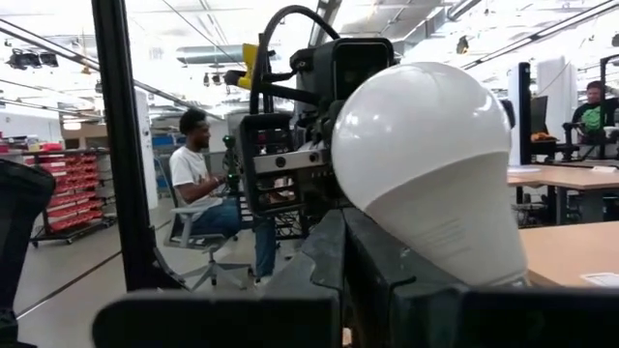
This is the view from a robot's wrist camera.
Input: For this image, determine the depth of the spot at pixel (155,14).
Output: The depth is 3.7 meters.
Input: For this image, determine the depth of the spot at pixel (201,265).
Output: The depth is 2.6 meters.
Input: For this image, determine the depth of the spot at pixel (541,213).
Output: The depth is 3.2 meters.
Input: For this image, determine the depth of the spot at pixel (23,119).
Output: The depth is 3.9 meters.
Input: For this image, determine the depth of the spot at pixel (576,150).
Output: The depth is 3.0 meters.
